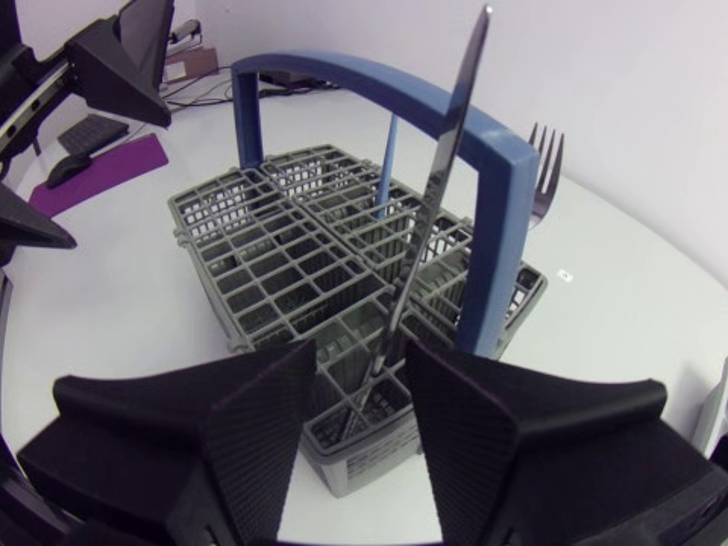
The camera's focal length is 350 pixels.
the surface at (x=549, y=385) depth from viewpoint: 5.5 cm.
depth of the surface at (x=410, y=143): 58.9 cm.
depth margin the surface at (x=611, y=75) over the surface at (x=238, y=320): 23.1 cm.
the surface at (x=571, y=32) depth: 39.1 cm.
the surface at (x=293, y=219) distance from lens: 20.2 cm.
